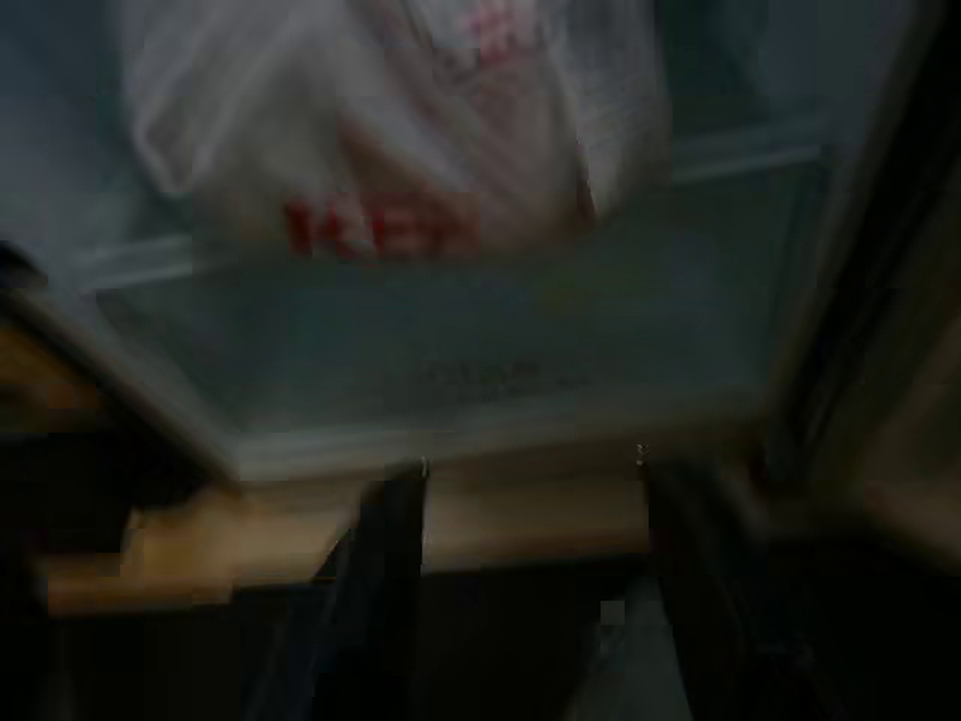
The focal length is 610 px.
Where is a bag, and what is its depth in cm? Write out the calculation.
Location: (349, 128)
Edge pixels: (132, 129), (668, 129)
Size in pixels = 668 - 132 = 536 px
Actual size ≈ 21.6 cm
Depth = focal length × actual size / size in pixels = 610 × 21.6 / 536 = 24.6 cm
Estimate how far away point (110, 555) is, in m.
0.614
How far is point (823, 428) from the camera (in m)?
0.423
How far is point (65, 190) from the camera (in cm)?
39.3
